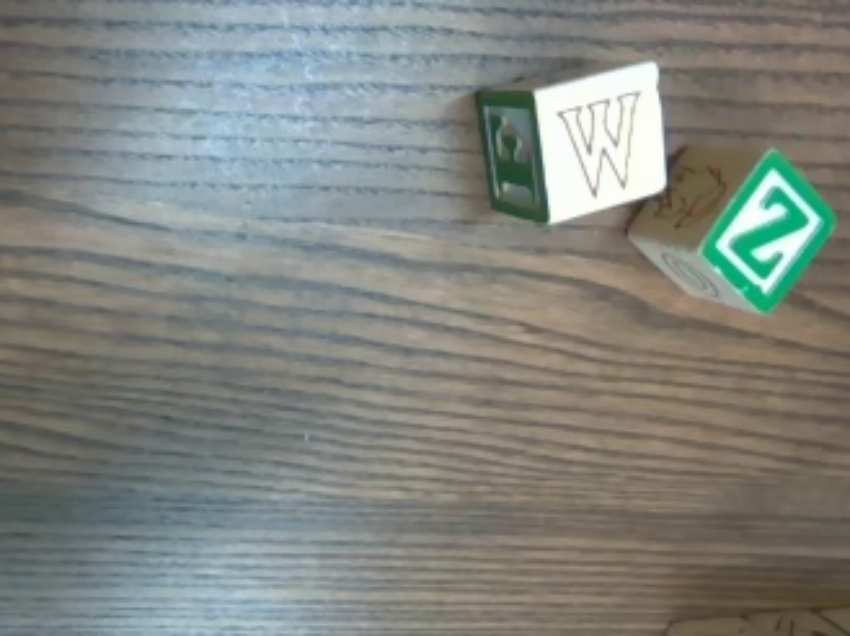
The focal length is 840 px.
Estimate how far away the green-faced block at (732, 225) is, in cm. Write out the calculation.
Real size ≈ 4.0 cm
Edge pixels: (684, 289), (784, 157)
Apparent size = √((784 - 684)² + (289 - 157)²) = 166 px
Depth = focal length · real size / apparent size = 840 · 4.0 / 166 = 20.2 cm
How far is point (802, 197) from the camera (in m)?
0.203
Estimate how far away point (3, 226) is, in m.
0.185
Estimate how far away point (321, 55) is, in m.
0.192
